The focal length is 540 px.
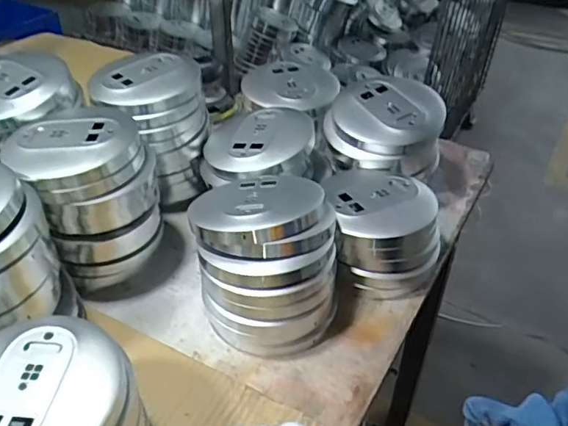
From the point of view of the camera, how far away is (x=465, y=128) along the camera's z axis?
216.7cm

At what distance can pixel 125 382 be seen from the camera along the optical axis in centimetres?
39.6

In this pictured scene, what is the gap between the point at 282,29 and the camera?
1.40 m

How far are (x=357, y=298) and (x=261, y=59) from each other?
1.03 m

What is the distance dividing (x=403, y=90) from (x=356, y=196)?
174mm

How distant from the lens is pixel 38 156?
1.646 ft

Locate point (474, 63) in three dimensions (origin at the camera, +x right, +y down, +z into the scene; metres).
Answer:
(0.655, -0.516, 1.888)

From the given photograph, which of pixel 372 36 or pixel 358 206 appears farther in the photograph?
pixel 372 36

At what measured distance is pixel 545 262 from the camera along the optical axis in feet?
5.14

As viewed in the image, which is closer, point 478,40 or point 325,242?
point 325,242

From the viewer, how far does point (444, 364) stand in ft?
4.30

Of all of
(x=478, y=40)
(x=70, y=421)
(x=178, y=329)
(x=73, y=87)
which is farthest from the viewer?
(x=478, y=40)

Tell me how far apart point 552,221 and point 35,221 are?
1.64m

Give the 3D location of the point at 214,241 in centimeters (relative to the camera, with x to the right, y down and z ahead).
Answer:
(-6.5, 2.6, 49.3)

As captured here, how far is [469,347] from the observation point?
1.36 meters

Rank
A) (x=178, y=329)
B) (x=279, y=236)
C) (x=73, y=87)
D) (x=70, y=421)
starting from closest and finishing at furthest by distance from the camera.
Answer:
1. (x=70, y=421)
2. (x=279, y=236)
3. (x=178, y=329)
4. (x=73, y=87)

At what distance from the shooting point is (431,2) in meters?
1.62

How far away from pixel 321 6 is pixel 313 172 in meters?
0.90

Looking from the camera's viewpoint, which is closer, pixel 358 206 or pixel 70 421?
pixel 70 421

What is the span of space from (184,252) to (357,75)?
36.66 inches

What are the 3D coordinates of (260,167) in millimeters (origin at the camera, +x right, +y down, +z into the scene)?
(-27, -52, 613)

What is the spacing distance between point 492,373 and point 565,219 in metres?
0.69

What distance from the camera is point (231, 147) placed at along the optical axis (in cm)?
62.8
